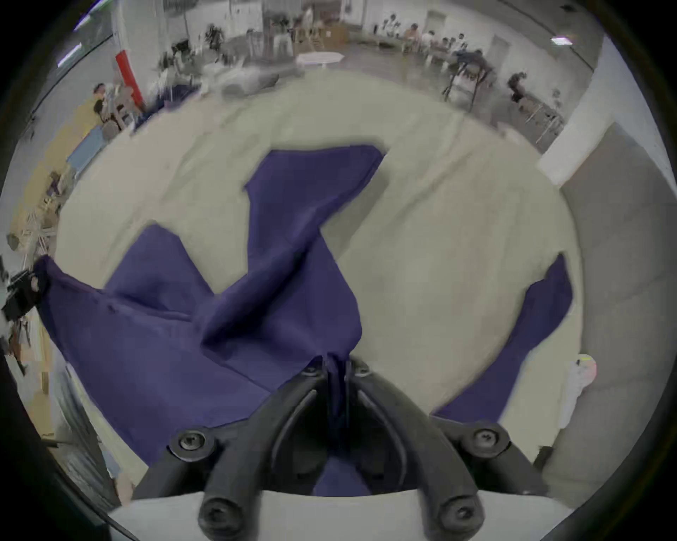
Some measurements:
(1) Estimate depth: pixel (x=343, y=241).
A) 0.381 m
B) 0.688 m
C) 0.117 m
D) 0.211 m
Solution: D)
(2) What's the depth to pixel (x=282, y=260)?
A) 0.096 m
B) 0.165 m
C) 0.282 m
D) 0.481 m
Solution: B)
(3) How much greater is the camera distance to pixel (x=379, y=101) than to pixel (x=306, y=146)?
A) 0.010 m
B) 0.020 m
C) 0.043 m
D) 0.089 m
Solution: D)
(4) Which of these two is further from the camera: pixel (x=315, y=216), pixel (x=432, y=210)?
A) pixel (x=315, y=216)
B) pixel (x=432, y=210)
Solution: B)
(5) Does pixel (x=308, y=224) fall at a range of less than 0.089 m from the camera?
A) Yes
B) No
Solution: B)
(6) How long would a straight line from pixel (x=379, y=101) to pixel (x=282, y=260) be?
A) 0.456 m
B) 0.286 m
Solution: A)
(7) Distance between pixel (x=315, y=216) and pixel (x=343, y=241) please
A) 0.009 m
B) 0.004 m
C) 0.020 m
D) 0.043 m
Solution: D)
